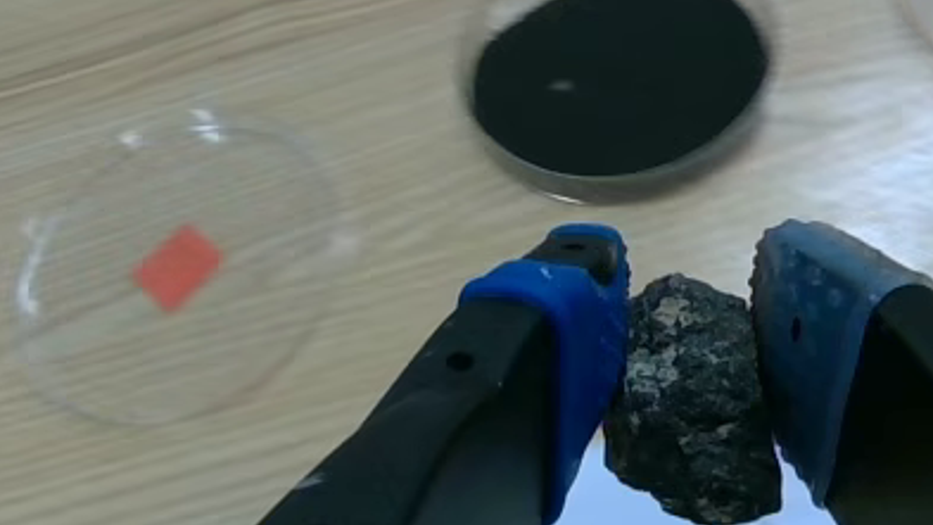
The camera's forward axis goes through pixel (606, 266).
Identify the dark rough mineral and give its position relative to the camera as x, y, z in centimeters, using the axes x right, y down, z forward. (1.3, 2.0, 13.5)
